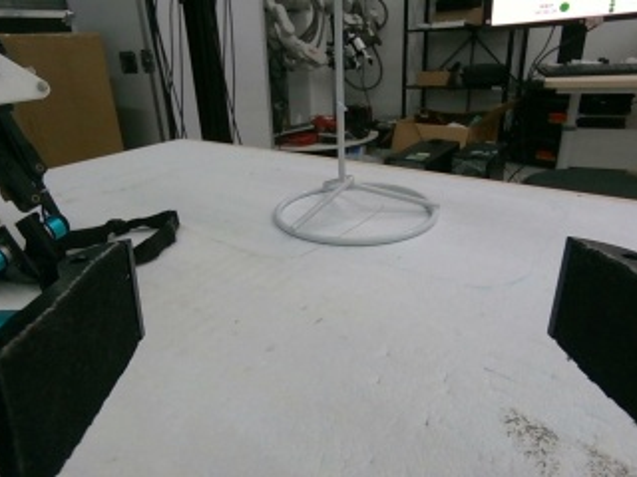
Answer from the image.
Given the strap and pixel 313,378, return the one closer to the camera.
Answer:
pixel 313,378
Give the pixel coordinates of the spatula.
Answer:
I don't see a spatula.
